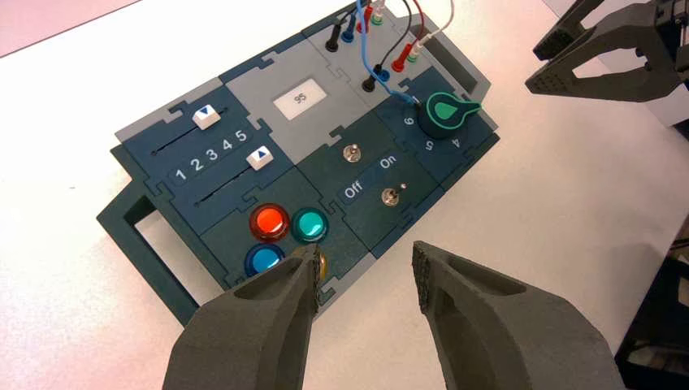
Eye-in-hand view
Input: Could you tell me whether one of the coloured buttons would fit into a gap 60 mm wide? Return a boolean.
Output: True
